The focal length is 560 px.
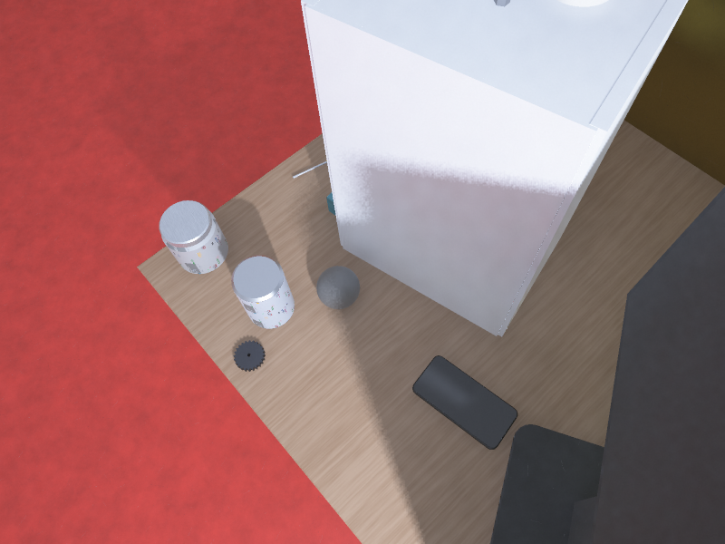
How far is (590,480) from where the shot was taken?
2.400ft

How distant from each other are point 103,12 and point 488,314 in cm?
242.6

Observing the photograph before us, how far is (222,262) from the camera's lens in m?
0.91

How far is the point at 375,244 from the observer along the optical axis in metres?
0.83

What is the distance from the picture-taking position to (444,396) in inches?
31.17

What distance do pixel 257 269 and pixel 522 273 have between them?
1.181ft

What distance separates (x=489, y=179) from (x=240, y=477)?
126.9cm

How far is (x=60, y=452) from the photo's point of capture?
158.6 centimetres

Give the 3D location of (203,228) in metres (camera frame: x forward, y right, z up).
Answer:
(0.830, -0.238, 0.066)

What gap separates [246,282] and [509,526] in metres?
0.47

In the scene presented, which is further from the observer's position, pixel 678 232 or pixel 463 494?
pixel 678 232

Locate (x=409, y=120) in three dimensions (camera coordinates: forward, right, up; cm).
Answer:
(55.3, 4.7, 15.1)

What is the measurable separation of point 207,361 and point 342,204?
1.07m

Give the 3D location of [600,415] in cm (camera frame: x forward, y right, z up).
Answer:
(77.8, 33.3, -20.1)

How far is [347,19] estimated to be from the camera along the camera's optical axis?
500 millimetres

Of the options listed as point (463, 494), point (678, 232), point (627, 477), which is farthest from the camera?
point (678, 232)

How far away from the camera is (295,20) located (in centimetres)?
235.9

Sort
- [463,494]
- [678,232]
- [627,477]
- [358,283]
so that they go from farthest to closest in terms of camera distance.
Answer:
[678,232] > [358,283] > [463,494] > [627,477]

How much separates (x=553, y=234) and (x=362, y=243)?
34.9cm

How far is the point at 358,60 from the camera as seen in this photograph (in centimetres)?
52.7

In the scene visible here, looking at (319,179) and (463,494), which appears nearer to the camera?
(463,494)

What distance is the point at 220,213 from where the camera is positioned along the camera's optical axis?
0.96 m

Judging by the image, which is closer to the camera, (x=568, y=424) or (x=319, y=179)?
(x=568, y=424)
